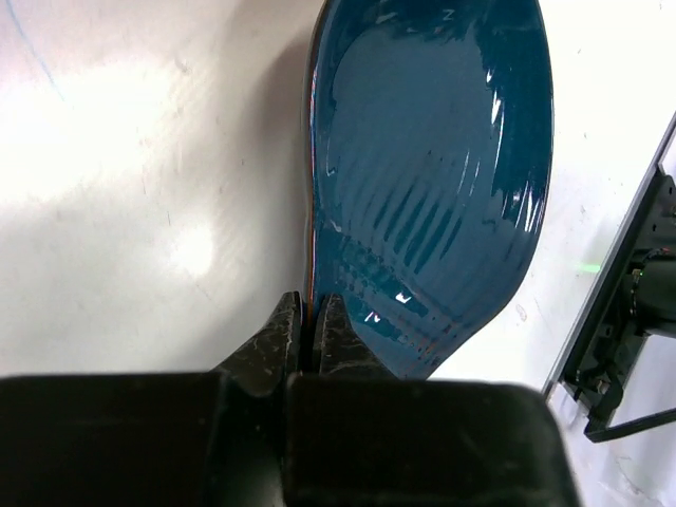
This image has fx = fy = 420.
Q1. How far do you reckon pixel 193,289 is from pixel 471,326? (in millimeters)
A1. 129

Q2. Find the depth of pixel 22,134. (in millimeters)
A2. 120

Q3. From the camera's point of view, is pixel 115,83 or pixel 471,326 farther away?
A3. pixel 471,326

Q4. Of pixel 193,289 and pixel 653,85, which has the smaller depth?
A4. pixel 193,289

Q5. Compute the depth of pixel 634,318 in camera coordinates. (in millimeters)
A5. 318

Q6. what is distance of pixel 646,412 to the camera
(in millimeters)
A6. 382

Q7. What is the distance between pixel 22,134 and pixel 653,85, measured point to point? (in millimeters)
A7. 418

